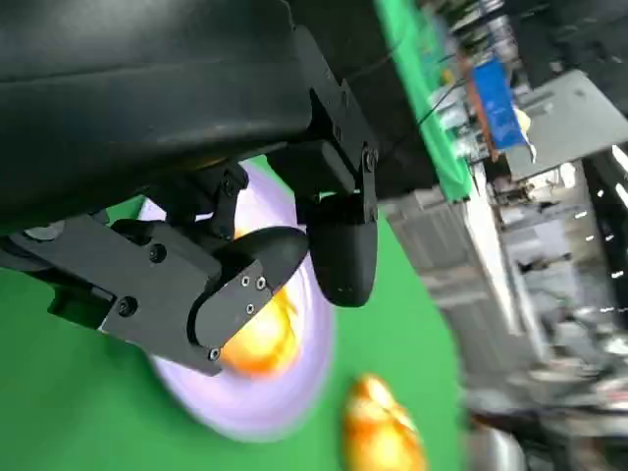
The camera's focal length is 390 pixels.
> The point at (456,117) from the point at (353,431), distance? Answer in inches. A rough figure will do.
~34 in
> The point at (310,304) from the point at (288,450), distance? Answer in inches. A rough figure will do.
~5 in
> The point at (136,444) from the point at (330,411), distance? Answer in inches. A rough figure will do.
~8 in
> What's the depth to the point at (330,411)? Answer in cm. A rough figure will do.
~35 cm
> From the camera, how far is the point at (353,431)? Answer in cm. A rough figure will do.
~35 cm
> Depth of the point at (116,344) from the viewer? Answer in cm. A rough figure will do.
~20 cm
